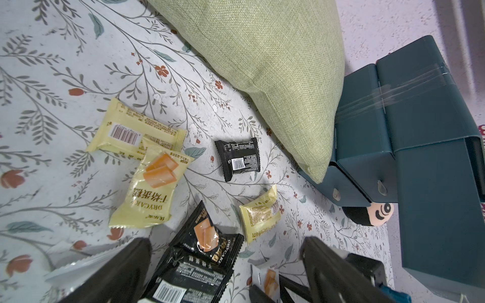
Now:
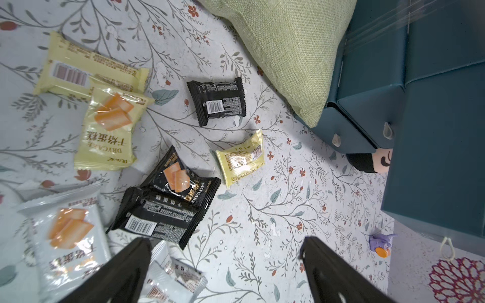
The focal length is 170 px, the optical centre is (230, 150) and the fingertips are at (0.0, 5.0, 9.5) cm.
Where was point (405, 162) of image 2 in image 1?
[413, 221]
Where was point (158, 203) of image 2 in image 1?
[190, 266]
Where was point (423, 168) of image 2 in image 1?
[431, 226]
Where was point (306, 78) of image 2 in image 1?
[314, 142]
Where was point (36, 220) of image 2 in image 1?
[67, 289]
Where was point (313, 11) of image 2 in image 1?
[320, 95]
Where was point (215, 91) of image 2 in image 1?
[237, 149]
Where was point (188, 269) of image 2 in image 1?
out of view
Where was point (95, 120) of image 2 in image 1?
[144, 177]
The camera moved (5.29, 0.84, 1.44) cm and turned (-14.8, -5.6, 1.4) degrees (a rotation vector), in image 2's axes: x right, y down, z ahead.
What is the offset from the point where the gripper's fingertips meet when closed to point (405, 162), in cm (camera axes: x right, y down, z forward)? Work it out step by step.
Match in image 1: (413, 221)
Lens distortion: small
Corrected for the turn = (413, 221) rotated by (14.8, 5.6, -1.4) degrees = (439, 174)
Shift in x = 439 - 405 = 34 px
Pixels from centre = 439 - 230 = 209 px
Depth = (focal length * move right - pixels from centre * move ahead) / shift = (170 * 5.29 - 209 * 1.44) / 34 = (899.3 - 300.96) / 34 = 598.34 / 34 = 17.6 cm
Right of the camera = (x - centre x) * depth / focal length = (405 - 230) * 17.6 / 170 = 18.1 cm
Down from the camera = (y - centre y) * depth / focal length = (162 - 150) * 17.6 / 170 = 1.2 cm
Offset = (right, down, depth) - fingertips = (18.1, 1.2, 17.6) - (0.0, 5.0, 9.5) = (18.1, -3.8, 8.1) cm
Would the fingertips close on that exact spot? no
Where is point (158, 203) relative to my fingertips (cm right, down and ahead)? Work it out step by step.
Match in image 1: (190, 266)
Lens distortion: small
Corrected for the turn = (190, 266) rotated by (14.8, 5.6, -1.4) degrees = (213, 210)
Shift in x = 213 - 158 = 55 px
Pixels from centre = 213 - 230 = -17 px
Depth = (focal length * move right - pixels from centre * move ahead) / shift = (170 * 5.29 - (-17) * 1.44) / 55 = (899.3 - (-24.48)) / 55 = 923.78 / 55 = 16.8 cm
Right of the camera: about -7.1 cm
Down from the camera: about 5.0 cm
Offset = (right, down, depth) - fingertips = (-7.1, 5.0, 16.8) - (0.0, 5.0, 9.5) = (-7.1, 0.0, 7.3) cm
Would the fingertips close on that exact spot? no
